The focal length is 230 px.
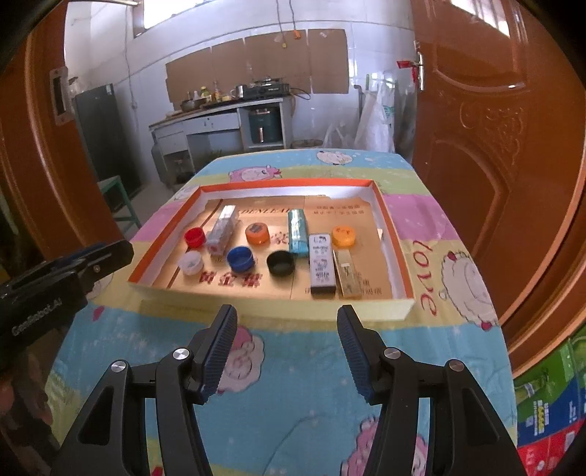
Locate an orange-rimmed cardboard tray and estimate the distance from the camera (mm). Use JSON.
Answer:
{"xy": [394, 234], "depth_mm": 232}

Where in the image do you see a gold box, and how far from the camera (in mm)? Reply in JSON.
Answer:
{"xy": [348, 273], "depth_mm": 211}

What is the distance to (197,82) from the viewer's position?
5.371ft

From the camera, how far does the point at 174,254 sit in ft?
0.937

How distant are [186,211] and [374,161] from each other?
16.80 inches

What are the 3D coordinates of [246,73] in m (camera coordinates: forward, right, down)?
(1.567, -0.390, -1.620)

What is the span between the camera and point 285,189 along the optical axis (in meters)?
0.358

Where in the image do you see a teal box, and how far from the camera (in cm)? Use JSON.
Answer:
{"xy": [296, 231], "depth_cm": 27.0}

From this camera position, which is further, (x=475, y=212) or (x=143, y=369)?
(x=475, y=212)

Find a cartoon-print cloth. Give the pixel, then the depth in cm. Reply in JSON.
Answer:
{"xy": [293, 384], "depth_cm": 15.6}

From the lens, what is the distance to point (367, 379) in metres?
0.069

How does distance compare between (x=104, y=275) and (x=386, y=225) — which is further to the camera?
(x=386, y=225)

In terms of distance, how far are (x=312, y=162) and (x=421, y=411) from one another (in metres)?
0.497

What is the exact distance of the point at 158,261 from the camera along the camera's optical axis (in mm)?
266

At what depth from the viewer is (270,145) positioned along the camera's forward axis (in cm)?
162.9

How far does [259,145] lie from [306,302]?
5.657ft

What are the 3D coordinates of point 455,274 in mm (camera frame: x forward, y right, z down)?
(216, 199, 28)

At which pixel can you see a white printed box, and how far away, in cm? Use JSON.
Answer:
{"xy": [321, 264], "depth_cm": 23.1}

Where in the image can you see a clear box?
(222, 230)

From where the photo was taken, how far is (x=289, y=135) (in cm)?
166.1

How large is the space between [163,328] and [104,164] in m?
2.703

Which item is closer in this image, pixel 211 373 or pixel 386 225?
pixel 211 373

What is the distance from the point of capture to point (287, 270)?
0.237 m
